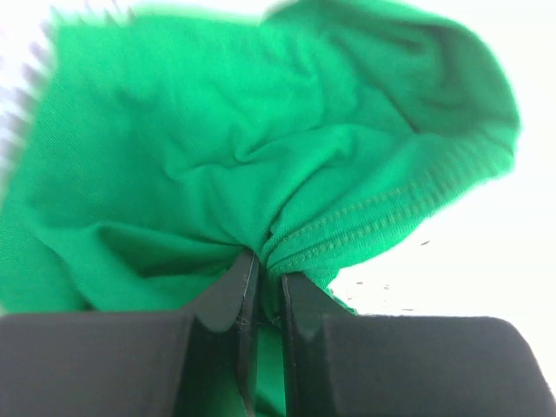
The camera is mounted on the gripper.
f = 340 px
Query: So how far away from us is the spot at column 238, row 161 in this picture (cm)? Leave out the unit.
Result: 14.6
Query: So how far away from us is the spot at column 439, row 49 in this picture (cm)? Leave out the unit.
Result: 13.9
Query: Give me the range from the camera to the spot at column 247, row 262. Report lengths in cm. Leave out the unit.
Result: 11.9
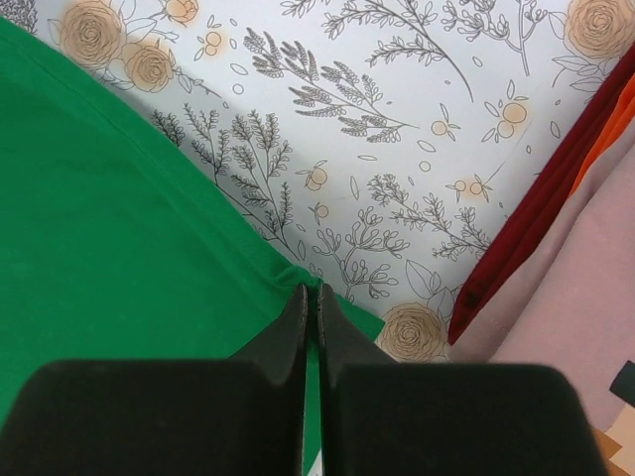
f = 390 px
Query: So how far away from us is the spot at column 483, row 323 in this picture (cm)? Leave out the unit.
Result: 16.7
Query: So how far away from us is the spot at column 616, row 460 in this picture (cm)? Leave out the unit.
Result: 14.1
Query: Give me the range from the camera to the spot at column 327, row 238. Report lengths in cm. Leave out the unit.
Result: 22.9
